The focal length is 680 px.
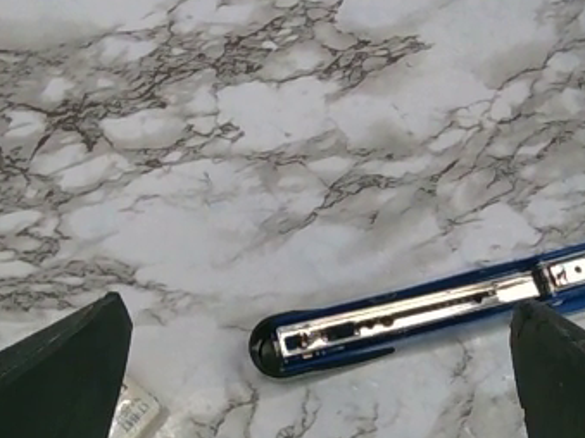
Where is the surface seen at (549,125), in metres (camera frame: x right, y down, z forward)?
(0.146, -0.053, 0.373)

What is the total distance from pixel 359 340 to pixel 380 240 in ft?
0.210

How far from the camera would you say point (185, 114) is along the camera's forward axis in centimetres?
35.1

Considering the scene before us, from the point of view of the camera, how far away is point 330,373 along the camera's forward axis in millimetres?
310

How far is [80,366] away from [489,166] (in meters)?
0.281

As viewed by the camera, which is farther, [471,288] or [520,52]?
[520,52]

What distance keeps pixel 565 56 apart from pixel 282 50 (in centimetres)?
16.9

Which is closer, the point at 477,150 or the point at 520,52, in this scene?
the point at 477,150

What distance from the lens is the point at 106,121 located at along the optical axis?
0.346 metres

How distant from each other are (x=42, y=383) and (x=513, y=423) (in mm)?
257

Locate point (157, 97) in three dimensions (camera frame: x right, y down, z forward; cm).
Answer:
(-6.8, -6.2, 35.4)

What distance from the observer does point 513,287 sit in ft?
1.011

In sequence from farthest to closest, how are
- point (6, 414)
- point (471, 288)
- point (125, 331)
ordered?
point (471, 288), point (125, 331), point (6, 414)

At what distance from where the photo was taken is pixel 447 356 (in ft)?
1.045

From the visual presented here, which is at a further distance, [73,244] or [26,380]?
[73,244]

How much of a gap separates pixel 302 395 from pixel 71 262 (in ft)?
0.400

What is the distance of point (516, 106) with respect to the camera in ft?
1.232

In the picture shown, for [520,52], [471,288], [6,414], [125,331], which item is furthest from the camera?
[520,52]

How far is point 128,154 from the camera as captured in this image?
34.1cm

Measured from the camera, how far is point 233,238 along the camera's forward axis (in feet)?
1.081

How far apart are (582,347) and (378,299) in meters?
0.192

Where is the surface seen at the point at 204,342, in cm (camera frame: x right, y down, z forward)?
(-3.9, 5.6, 31.0)

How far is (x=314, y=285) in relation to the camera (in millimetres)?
325
